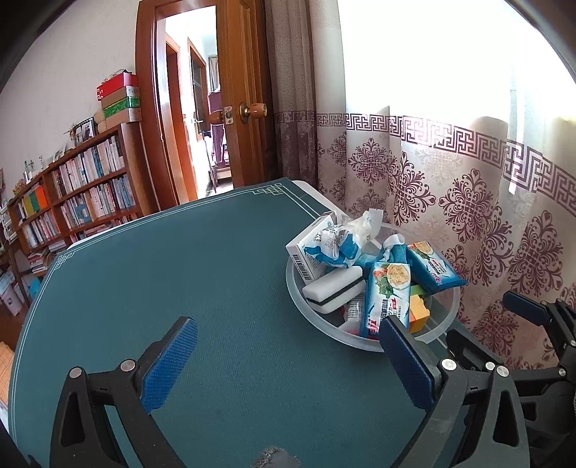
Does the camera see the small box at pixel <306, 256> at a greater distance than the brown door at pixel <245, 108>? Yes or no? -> no
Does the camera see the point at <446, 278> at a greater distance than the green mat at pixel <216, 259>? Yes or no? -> no
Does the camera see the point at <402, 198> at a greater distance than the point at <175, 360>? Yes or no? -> yes
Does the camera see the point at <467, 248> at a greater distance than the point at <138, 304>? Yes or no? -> yes
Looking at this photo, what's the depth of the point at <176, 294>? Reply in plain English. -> Around 28.9 cm.
